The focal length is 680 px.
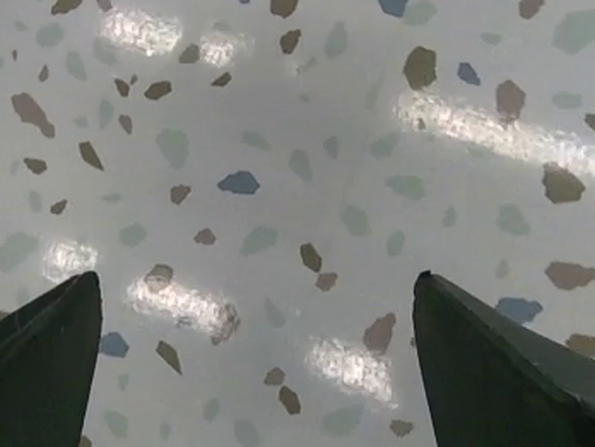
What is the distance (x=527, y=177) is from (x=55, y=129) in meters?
0.225

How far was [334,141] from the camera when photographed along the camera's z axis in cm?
30.7

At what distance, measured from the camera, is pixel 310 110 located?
308mm

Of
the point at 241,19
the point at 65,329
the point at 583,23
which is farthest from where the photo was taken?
the point at 241,19

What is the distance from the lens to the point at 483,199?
29.6cm

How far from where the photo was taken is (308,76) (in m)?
0.308

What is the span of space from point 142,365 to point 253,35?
167 millimetres

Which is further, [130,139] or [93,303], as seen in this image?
[130,139]

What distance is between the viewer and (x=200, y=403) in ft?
1.053

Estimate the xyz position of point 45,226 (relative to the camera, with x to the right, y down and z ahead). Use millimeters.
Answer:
(-128, 2, 334)

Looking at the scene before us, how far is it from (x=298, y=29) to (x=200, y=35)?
0.047 m

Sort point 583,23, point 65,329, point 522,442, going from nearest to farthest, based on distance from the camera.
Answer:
point 522,442 → point 65,329 → point 583,23

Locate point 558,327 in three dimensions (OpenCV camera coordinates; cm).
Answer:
(11.0, 4.4, 29.1)

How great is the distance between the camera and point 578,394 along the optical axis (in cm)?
8.4

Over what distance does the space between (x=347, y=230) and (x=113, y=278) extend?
11.8 centimetres

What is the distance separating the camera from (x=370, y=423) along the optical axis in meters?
0.307

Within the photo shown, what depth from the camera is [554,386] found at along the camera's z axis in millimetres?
87

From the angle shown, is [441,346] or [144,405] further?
[144,405]

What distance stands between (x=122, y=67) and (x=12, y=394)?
0.836 feet

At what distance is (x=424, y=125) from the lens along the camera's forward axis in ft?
0.982

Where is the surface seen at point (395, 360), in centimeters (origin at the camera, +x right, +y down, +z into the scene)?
(4.3, 6.1, 30.4)

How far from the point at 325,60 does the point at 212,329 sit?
5.34 inches
